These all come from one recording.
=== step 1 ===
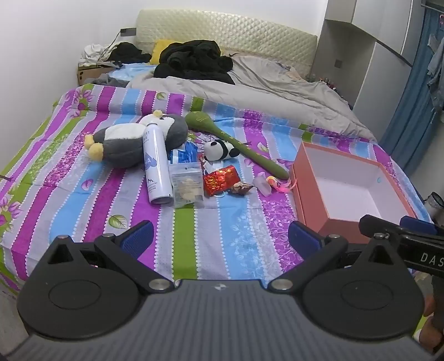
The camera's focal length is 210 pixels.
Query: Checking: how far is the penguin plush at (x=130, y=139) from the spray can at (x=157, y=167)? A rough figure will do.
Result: 11 centimetres
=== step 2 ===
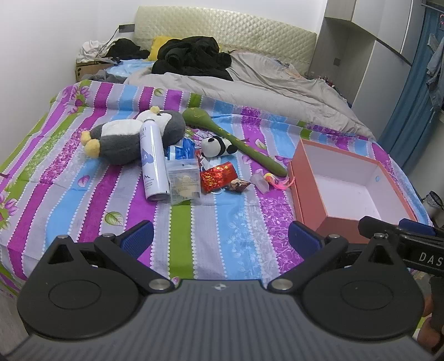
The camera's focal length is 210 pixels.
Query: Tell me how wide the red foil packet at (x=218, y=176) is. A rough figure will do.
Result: 6 centimetres
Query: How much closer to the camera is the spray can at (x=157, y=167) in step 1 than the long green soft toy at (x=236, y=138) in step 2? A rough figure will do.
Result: 21 centimetres
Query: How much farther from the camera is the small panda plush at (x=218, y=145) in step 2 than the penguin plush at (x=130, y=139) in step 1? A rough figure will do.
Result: 11 centimetres
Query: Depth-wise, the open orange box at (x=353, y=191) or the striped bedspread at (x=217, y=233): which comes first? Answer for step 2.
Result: the striped bedspread
